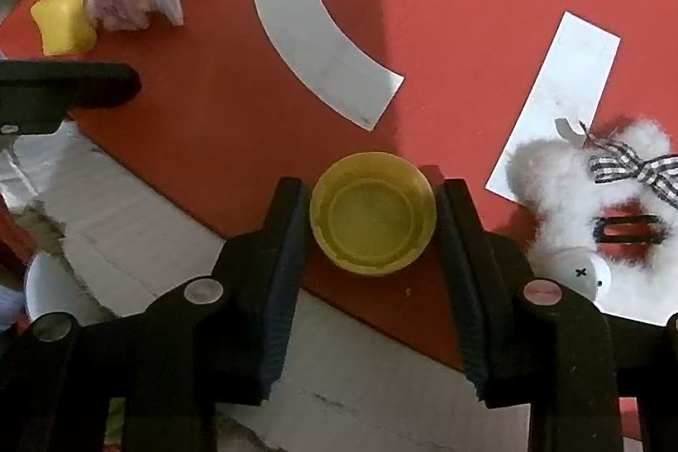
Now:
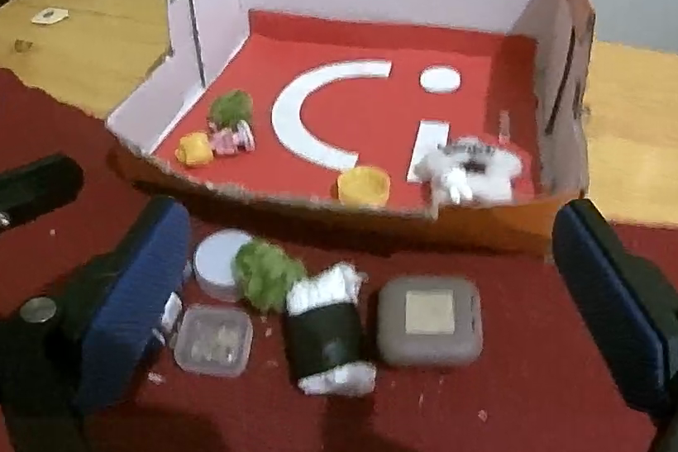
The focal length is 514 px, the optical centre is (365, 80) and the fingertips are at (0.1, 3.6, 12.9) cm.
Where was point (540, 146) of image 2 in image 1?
out of view
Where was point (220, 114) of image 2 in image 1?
out of view
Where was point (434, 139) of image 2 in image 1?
[575, 83]
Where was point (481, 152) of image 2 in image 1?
[659, 187]
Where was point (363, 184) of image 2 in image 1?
[369, 222]
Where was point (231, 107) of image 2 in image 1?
out of view
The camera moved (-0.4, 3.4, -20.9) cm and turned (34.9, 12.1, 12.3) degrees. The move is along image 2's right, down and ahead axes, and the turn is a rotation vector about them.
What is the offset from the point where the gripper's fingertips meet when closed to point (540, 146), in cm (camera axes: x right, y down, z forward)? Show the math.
In image 1: out of view, so can't triangulate
Estimated depth: about 33.6 cm
Right of the camera: about 12.0 cm
Down from the camera: about 4.5 cm
From the fingertips = (right, down, depth) - fingertips = (12.0, 4.5, 33.6) - (0.1, 3.6, 12.9) = (11.9, 0.9, 20.7) cm
Between the fingers? no
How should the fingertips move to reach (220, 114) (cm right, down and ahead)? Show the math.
In image 1: out of view, so can't triangulate
Estimated depth: about 33.4 cm
Right of the camera: about -9.7 cm
Down from the camera: about 2.3 cm
From the fingertips = (right, down, depth) - fingertips = (-9.7, 2.3, 33.4) - (0.1, 3.6, 12.9) = (-9.8, -1.3, 20.5) cm
Between the fingers? no
